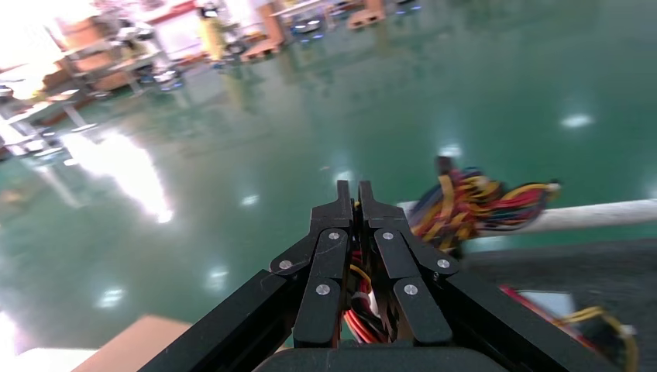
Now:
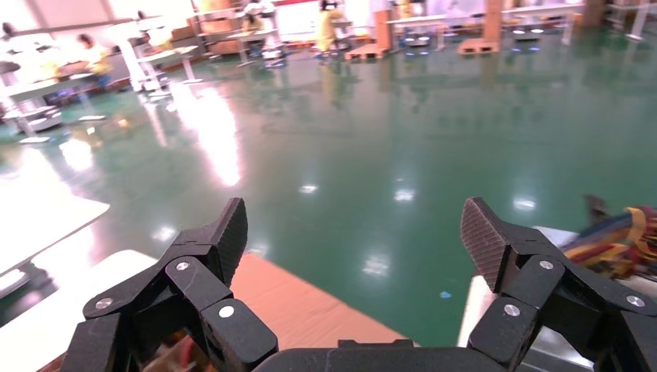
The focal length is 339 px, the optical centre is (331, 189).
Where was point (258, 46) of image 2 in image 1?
[148, 72]
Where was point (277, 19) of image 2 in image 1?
[159, 39]
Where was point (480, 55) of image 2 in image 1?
[370, 25]
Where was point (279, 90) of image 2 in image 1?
[185, 111]
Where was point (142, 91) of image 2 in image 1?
[27, 154]
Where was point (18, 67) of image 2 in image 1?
out of view
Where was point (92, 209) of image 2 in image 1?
out of view
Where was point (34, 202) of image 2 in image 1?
out of view
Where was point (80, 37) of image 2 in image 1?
out of view
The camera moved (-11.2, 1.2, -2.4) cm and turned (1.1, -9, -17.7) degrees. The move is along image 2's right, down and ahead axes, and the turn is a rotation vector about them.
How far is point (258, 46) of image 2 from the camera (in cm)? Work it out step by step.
Match in image 1: (148, 72)
Lens distortion: small
With the camera's turn undone = (148, 72) rotated by (-1.1, 9, 17.7) degrees = (251, 47)
Disparity in x = 251 − 258 = -7 px, too small to triangulate
Depth ≈ 686.6 cm
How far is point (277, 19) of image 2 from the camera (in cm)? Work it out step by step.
Match in image 1: (159, 39)
Lens distortion: small
With the camera's turn undone = (159, 39) rotated by (-1.1, 9, 17.7) degrees = (270, 20)
Disparity in x = 270 − 277 = -7 px, too small to triangulate
Depth ≈ 652.8 cm
